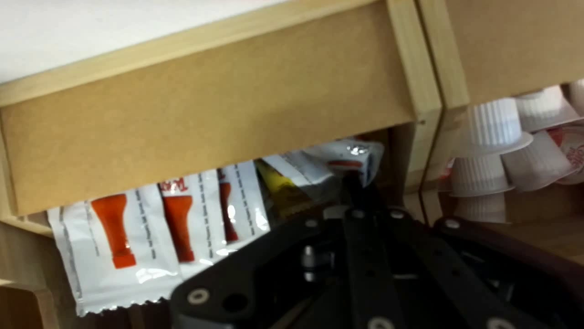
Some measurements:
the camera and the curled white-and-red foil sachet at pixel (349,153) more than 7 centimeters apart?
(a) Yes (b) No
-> (a)
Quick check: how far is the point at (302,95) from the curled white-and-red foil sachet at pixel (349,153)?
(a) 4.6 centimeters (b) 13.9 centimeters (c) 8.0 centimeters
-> (a)
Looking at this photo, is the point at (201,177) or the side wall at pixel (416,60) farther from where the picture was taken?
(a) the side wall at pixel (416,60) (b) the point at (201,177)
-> (b)
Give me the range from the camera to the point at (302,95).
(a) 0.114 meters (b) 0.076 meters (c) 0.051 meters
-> (a)
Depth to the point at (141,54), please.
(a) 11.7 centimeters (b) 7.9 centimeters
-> (a)
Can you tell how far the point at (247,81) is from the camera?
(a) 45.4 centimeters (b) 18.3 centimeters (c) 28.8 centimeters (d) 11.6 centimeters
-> (d)
